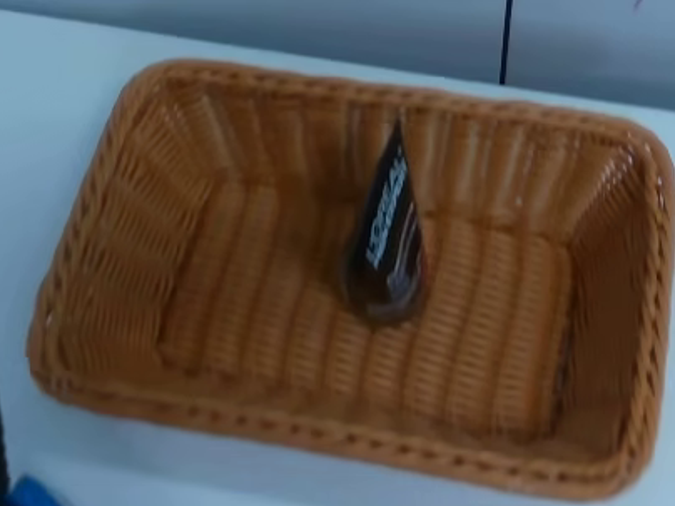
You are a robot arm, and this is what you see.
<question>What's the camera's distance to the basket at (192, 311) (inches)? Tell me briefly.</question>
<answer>Relative to the camera, the basket at (192, 311) sits at a depth of 22 in.</answer>
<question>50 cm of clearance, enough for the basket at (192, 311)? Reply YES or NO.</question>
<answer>YES</answer>
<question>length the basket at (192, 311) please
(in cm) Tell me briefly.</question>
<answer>From one end to the other, the basket at (192, 311) is roughly 30 cm.</answer>
